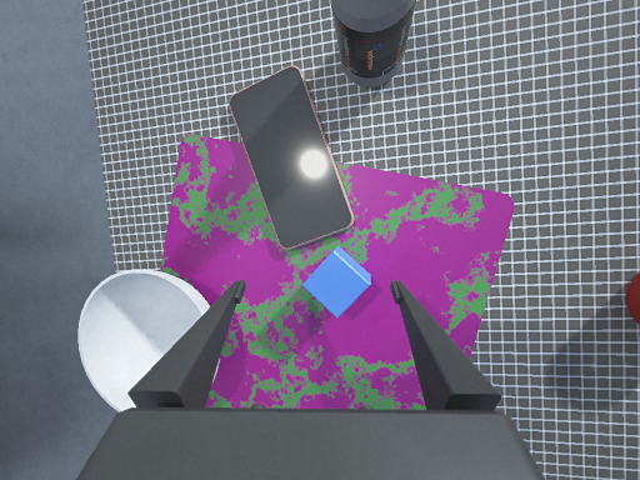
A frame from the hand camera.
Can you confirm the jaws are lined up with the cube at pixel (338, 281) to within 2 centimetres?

No.

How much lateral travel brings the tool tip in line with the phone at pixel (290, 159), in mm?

27 millimetres to the left.

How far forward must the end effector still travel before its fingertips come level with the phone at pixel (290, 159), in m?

About 0.123 metres.

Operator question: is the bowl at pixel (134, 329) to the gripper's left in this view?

Yes.

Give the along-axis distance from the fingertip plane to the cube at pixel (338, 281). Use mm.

About 42 millimetres.

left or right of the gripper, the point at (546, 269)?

Right.

